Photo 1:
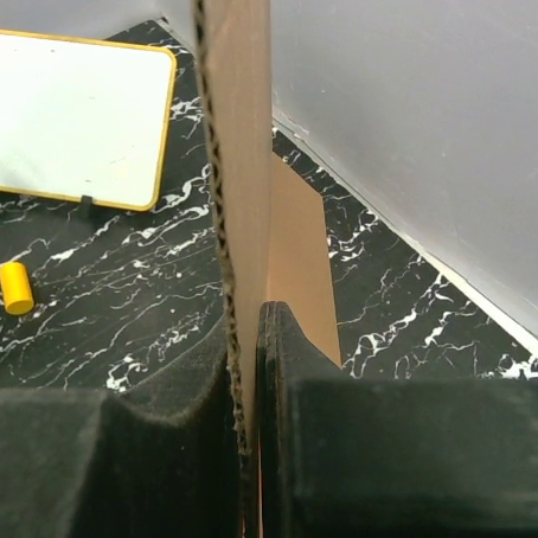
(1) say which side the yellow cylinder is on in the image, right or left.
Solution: left
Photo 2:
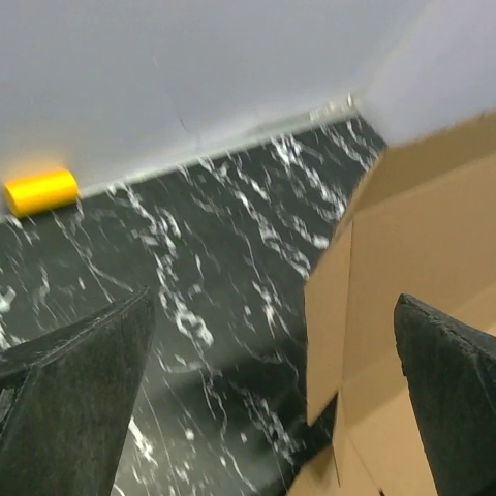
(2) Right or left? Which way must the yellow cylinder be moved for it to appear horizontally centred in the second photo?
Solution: right
